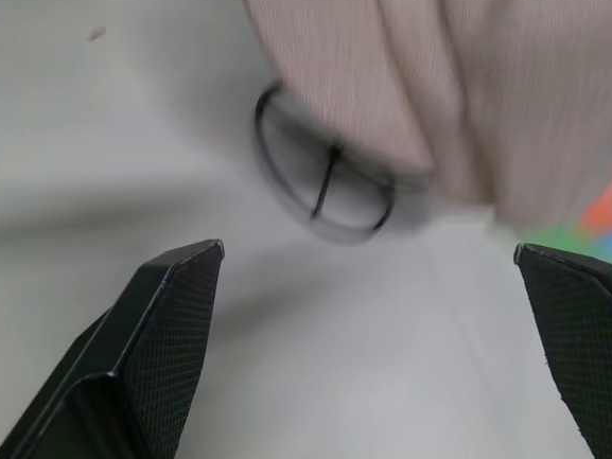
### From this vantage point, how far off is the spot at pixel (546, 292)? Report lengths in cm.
9.0cm

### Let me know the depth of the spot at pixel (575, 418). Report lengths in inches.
3.1in

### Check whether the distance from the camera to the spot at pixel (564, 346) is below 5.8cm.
no

